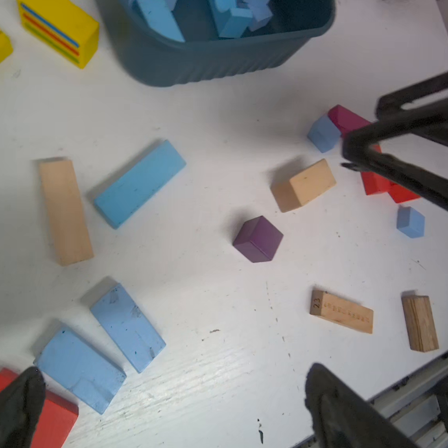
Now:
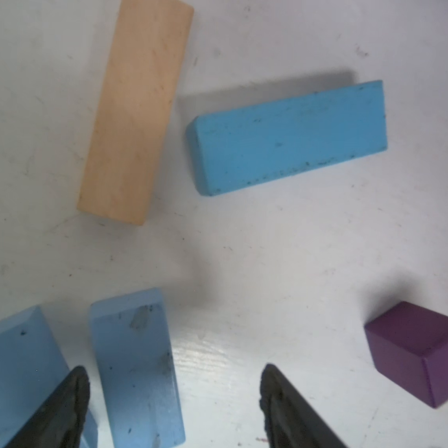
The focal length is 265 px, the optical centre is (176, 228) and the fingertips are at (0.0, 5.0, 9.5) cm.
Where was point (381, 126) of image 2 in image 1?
[178, 156]
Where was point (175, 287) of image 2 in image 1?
[125, 279]
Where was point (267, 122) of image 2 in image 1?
[126, 184]
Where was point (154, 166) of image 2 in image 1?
[86, 229]
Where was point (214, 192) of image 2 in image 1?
[118, 224]
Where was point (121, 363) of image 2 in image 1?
[115, 322]
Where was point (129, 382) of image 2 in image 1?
[123, 329]
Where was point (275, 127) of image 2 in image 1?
[130, 184]
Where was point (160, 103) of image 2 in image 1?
[76, 203]
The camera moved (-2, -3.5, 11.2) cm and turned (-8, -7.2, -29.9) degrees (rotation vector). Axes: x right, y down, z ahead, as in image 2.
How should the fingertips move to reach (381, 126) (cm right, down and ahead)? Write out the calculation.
Match in image 1: (178, 156)
Lens distortion: small
Corrected for the turn = (178, 156) rotated by (8, 7.2, 29.9) degrees = (259, 135)
Parallax in x = 259 - 381 = -122 px
Pixels from centre = 259 - 176 = 83 px
Depth = (focal length * move right - pixels from centre * move ahead) / parallax = (265 * (-2) - 83 * 11.2) / (-122) = (-530 - 929.6) / (-122) = -1459.6 / (-122) = 12.0 cm
Right of the camera: about 9.3 cm
Down from the camera: about -4.4 cm
From the fingertips = (right, down, depth) - fingertips = (9.3, -4.4, 12.0) - (0.0, 5.0, 9.5) = (9.3, -9.4, 2.5) cm
Is that point where the fingertips would close? no
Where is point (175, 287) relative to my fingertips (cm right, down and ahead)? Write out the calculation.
Match in image 1: (125, 279)
Lens distortion: small
Corrected for the turn = (125, 279) rotated by (8, 7.2, 29.9) degrees = (149, 220)
Parallax in y = 220 - 287 = -67 px
Pixels from centre = 220 - 228 = -8 px
Depth = (focal length * move down - pixels from centre * move ahead) / parallax = (265 * (-3.5) - (-8) * 11.2) / (-67) = (-927.5 - (-89.6)) / (-67) = -837.9 / (-67) = 12.5 cm
Right of the camera: about 0.0 cm
Down from the camera: about 2.6 cm
From the fingertips = (right, down, depth) - fingertips = (0.0, 2.6, 12.5) - (0.0, 5.0, 9.5) = (0.0, -2.4, 3.0) cm
Is that point where the fingertips would close? no
